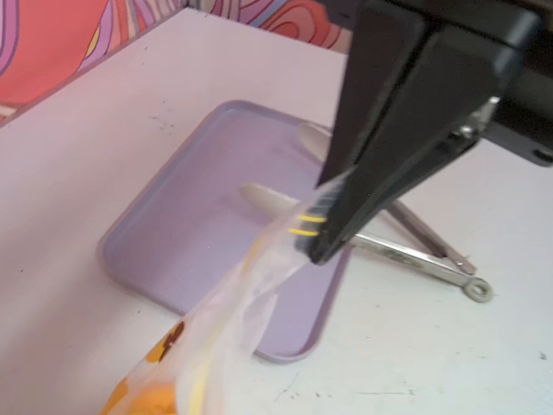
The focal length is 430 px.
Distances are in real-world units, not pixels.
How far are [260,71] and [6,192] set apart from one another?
0.41m

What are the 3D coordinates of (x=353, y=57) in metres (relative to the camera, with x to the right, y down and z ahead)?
(0.024, -0.048, 0.157)

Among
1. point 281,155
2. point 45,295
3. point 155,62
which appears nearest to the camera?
point 45,295

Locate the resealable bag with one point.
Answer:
(229, 305)

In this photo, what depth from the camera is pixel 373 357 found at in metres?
0.38

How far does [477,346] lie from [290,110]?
0.35m

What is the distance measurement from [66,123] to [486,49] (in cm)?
52.1

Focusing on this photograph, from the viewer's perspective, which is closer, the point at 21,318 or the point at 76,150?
the point at 21,318

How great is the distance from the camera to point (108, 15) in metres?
0.68

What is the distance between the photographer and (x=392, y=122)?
152mm

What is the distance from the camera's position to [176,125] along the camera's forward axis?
1.833ft

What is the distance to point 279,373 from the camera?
0.35 metres

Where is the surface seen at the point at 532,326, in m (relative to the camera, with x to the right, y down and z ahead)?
(0.218, 0.100, 0.427)

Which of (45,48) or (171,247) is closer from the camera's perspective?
(171,247)

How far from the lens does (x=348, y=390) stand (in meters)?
0.35

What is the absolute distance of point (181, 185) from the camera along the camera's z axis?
1.584ft

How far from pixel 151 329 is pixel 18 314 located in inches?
4.80

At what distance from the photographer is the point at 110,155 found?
502mm
